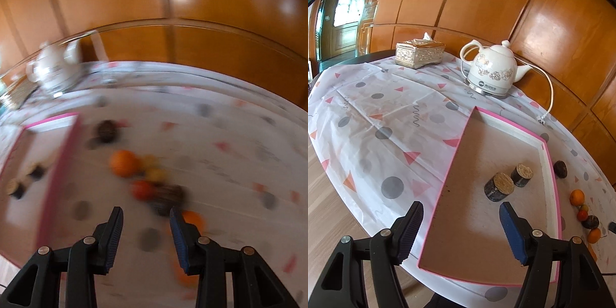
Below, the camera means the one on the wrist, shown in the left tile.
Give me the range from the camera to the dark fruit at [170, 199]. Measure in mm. 162 mm
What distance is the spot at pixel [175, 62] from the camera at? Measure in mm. 366 mm
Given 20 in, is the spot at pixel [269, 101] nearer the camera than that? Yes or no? Yes
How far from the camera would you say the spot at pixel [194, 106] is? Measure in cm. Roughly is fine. 28 cm
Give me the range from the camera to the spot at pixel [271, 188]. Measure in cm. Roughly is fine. 19 cm
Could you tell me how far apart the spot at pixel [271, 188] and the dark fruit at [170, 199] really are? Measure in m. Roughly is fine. 0.17 m
